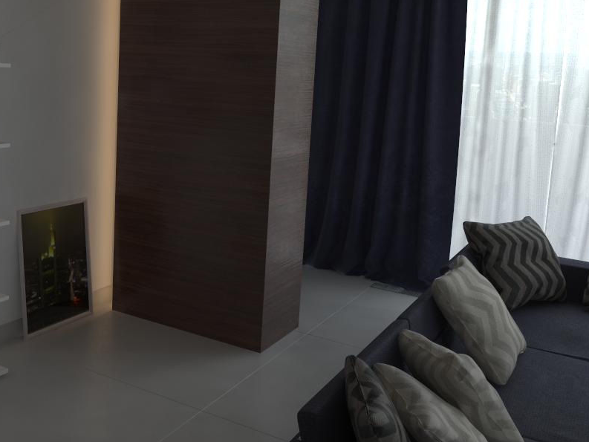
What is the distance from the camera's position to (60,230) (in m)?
3.66

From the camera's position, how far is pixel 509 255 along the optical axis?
3554 millimetres

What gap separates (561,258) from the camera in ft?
12.8

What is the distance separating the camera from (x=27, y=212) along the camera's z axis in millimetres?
3444

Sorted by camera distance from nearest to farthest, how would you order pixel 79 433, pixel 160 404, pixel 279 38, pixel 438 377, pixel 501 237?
pixel 438 377 < pixel 79 433 < pixel 160 404 < pixel 279 38 < pixel 501 237

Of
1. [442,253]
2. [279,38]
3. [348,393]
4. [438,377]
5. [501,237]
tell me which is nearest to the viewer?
[348,393]

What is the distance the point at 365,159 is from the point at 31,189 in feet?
7.78

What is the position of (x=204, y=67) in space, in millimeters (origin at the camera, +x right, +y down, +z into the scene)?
(-481, -818, 3437)

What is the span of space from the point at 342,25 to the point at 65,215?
2.44 meters

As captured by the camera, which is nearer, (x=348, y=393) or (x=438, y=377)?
(x=348, y=393)

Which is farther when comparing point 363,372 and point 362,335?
point 362,335

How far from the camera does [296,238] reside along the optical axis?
3770 mm

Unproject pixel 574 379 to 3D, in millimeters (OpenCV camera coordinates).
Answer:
(1127, 631, 2787)

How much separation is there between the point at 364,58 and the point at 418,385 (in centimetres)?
323

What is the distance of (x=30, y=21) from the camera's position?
324 centimetres

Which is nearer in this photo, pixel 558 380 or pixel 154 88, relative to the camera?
pixel 558 380

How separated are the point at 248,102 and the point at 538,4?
7.15 ft

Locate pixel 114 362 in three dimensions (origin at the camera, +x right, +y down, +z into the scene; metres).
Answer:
(-0.90, 0.71, 3.34)

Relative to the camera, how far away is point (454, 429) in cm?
187

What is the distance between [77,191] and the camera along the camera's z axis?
12.3 ft

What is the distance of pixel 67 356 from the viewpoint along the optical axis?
3371mm

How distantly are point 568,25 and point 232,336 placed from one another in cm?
285

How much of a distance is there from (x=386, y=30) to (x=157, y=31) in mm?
1815
